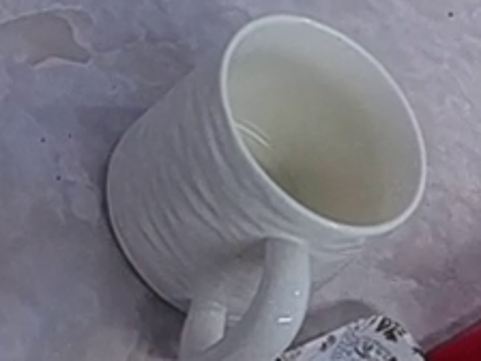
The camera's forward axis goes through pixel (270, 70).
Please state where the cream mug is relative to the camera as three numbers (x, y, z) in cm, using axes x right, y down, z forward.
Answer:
(-1.0, 3.5, 23.6)
